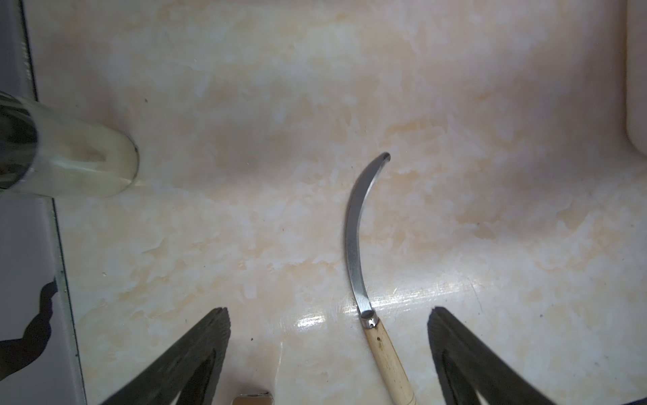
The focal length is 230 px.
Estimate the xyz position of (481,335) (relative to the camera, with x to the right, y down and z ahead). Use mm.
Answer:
(172, 148, 250)

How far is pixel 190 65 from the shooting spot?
23.3cm

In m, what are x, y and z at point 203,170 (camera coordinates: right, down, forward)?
(-0.126, -0.022, 0.232)

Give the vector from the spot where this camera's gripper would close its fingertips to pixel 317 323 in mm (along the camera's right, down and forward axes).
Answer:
(-9, 76, 142)

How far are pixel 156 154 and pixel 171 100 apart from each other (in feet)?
0.175

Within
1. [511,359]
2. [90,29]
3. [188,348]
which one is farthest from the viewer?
[511,359]

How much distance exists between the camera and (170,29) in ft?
0.762

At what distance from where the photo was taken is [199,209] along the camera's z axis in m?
0.231

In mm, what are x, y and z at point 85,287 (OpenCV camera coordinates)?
(-235, 86, 221)

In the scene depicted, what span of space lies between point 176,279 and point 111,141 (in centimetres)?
13.3

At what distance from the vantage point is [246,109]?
0.237 m

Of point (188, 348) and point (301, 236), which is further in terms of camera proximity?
point (301, 236)

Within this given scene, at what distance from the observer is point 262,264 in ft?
0.769

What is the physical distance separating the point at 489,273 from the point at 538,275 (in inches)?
2.36

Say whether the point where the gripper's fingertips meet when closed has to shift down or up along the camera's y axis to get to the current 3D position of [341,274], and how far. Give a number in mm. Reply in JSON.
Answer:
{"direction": "down", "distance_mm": 30}

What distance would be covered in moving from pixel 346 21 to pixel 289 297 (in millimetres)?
284

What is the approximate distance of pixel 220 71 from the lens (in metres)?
0.235

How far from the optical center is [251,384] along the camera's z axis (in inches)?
9.08

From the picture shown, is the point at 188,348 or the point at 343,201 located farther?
the point at 343,201

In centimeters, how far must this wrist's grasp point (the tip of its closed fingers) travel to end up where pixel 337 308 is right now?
15.7

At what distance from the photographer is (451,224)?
25.1cm

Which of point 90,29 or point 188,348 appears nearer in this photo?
point 188,348

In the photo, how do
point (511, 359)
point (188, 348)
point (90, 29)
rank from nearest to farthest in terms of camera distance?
point (188, 348) < point (90, 29) < point (511, 359)

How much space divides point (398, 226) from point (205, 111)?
0.761 feet

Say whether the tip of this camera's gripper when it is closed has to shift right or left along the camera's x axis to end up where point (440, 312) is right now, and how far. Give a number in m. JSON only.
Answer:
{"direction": "right", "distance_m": 0.045}

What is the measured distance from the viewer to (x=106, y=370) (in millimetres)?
221

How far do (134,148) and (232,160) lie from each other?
0.308 feet
